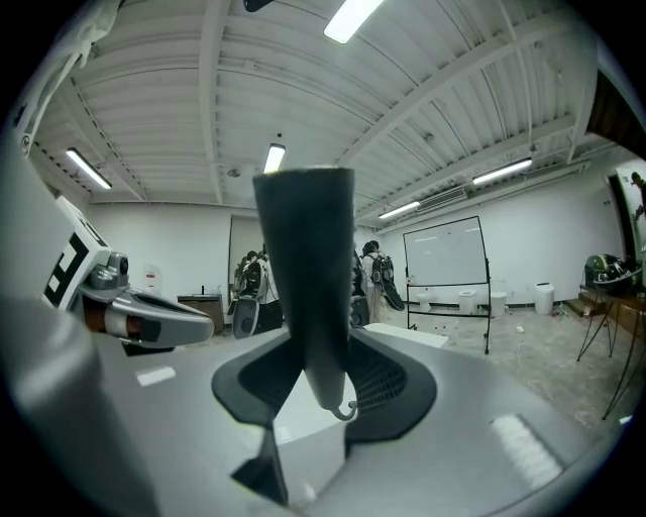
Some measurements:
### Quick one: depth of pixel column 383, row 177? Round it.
Somewhere near 103 in.

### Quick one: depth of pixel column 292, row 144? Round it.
Somewhere near 70 in.

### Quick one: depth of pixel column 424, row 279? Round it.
Somewhere near 81 in.

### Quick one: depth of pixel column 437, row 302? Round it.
Somewhere near 133 in.

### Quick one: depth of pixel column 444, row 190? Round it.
Somewhere near 109 in.

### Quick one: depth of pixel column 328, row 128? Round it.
Somewhere near 62 in.

